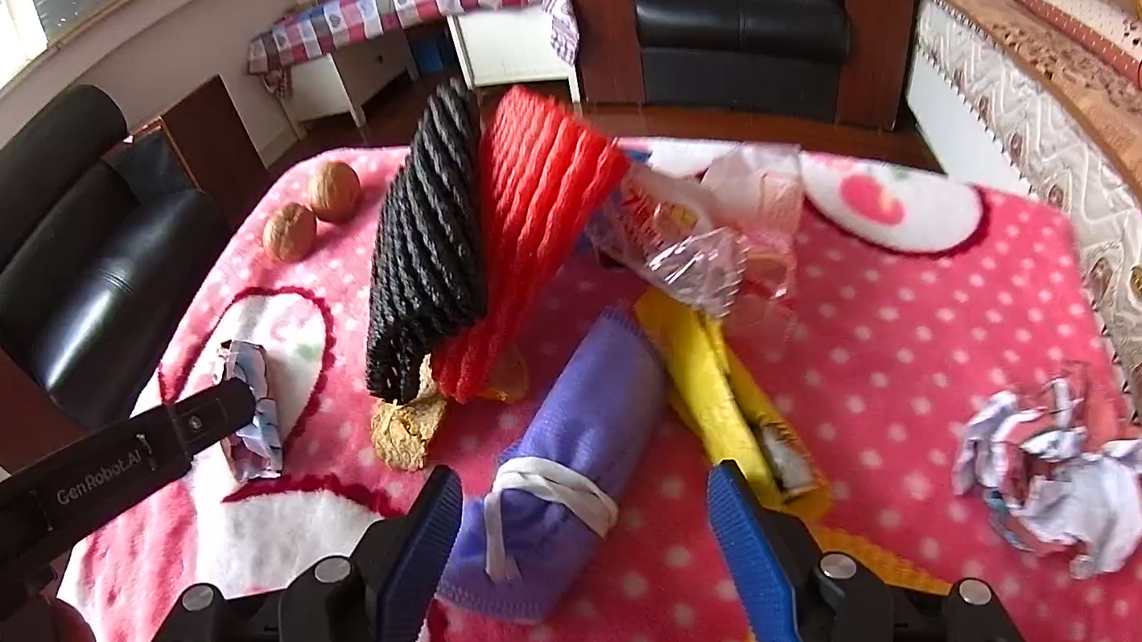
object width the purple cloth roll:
36 millimeters
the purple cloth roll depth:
136 millimeters
